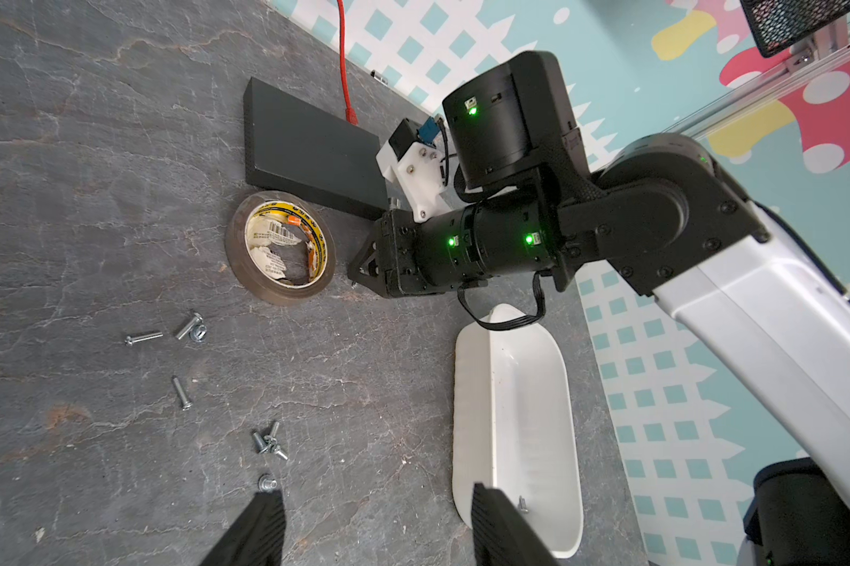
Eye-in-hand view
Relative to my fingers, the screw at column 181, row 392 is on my left.
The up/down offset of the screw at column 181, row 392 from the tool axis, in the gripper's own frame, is 0.075m down.
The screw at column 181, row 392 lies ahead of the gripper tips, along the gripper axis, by 0.140m.
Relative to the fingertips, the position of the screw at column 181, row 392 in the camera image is higher.
